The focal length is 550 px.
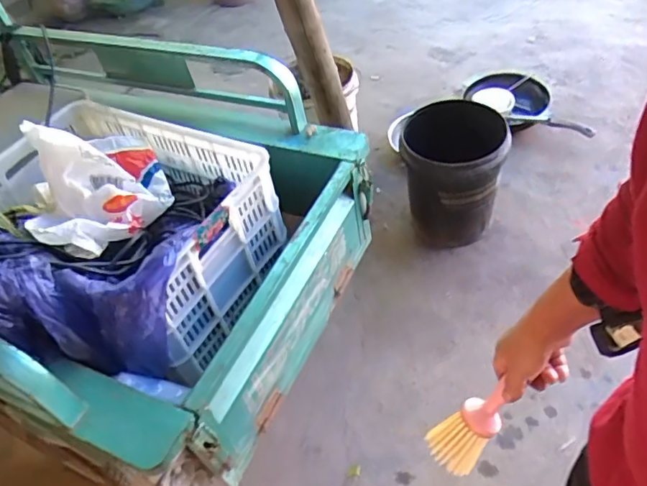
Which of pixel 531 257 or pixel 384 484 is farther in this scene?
pixel 531 257

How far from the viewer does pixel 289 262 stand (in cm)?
100.2

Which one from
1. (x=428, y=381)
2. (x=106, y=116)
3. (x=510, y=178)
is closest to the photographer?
(x=106, y=116)

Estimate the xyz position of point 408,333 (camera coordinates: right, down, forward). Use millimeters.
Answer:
(253, 268, 1633)

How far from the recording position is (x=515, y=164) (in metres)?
1.973

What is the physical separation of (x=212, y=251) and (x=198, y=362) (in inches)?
9.27

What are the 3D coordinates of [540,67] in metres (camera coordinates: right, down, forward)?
(0.945, -0.766, 2.399)

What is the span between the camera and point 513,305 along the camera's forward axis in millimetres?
1602

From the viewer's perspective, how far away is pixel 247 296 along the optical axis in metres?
1.194

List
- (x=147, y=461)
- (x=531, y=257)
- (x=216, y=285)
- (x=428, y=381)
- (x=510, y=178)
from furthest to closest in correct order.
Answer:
(x=510, y=178) → (x=531, y=257) → (x=428, y=381) → (x=216, y=285) → (x=147, y=461)

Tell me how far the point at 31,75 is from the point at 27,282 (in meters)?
1.010

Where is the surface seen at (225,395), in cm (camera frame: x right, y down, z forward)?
(-16.7, 26.1, 93.9)

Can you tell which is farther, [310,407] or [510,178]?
[510,178]

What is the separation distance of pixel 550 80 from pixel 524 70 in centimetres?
11.4

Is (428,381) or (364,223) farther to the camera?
(428,381)

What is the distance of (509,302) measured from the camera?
1.616 meters

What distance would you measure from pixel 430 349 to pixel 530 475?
41.1 centimetres

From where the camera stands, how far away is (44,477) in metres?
1.479

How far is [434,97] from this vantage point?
7.970 ft

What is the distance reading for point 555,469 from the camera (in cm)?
131.6

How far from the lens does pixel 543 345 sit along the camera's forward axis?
60.9 centimetres

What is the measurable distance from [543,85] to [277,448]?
1.773 meters

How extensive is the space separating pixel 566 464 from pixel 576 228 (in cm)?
67.4
